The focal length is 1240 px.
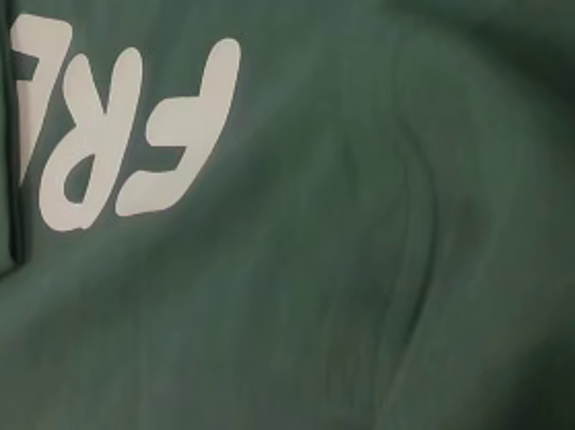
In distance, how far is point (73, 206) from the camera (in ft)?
1.11

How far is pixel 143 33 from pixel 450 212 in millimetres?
128

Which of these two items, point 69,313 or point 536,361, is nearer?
point 536,361

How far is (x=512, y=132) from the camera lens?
22.9cm

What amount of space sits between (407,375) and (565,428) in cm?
3.6

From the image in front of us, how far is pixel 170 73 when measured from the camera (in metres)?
0.32

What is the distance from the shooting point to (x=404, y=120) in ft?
0.83

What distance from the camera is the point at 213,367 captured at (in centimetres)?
28.1

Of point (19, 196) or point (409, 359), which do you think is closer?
point (409, 359)

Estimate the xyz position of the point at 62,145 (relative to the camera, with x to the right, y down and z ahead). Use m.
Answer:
(-0.062, -0.020, 0.349)

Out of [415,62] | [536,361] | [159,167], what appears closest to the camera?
[536,361]

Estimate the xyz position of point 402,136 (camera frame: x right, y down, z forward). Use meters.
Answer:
(0.024, -0.016, 0.256)

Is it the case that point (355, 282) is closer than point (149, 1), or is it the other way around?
point (355, 282)

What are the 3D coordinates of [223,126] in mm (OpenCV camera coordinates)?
(-16, -21, 302)

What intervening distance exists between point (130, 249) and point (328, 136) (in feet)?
0.22

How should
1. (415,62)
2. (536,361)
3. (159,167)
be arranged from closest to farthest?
(536,361), (415,62), (159,167)

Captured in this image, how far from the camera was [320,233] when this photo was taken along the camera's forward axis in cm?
26.8

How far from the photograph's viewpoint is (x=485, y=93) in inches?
9.34

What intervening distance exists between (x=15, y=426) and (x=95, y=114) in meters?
0.08

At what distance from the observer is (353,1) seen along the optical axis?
0.28 meters

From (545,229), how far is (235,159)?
0.321 ft

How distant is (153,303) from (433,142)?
89 mm

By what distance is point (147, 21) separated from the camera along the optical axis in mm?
336
